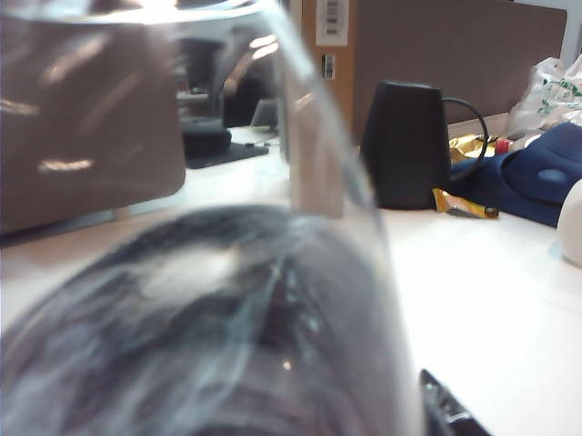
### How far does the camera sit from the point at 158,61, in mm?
It's 547 mm away.

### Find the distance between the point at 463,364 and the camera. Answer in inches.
I'd say 11.3 in.

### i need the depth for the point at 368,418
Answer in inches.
The camera is 9.6 in from the point at 368,418.

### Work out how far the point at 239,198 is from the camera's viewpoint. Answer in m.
0.653 m from the camera.

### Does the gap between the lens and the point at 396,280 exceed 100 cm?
no

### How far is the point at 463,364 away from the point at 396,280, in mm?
Just about 123 mm.

